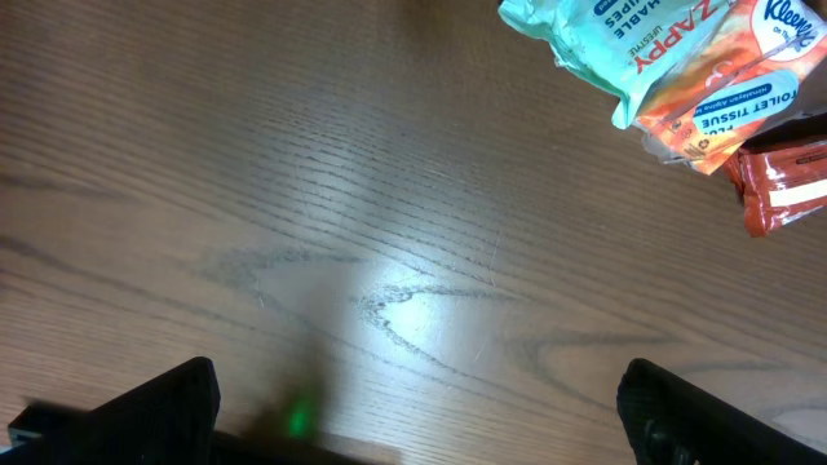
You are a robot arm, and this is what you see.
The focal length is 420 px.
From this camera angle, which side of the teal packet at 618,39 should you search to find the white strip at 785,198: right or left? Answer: right
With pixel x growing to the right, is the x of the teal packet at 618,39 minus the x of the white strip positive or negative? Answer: negative
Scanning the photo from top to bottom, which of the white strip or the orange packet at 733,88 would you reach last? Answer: the white strip
